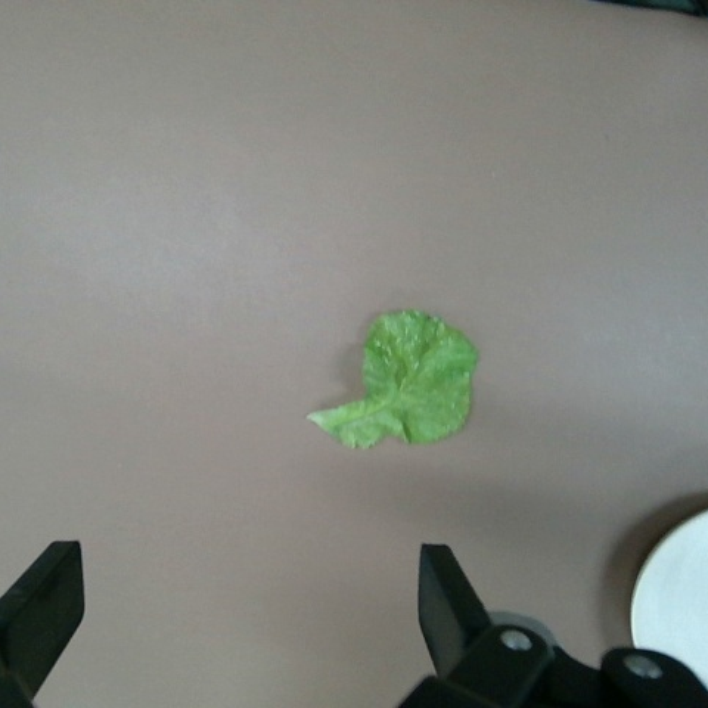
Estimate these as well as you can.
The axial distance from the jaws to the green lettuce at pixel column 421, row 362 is 389 mm.
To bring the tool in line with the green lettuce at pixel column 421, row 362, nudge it right.
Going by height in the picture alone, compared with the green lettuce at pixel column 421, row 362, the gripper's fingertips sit lower.
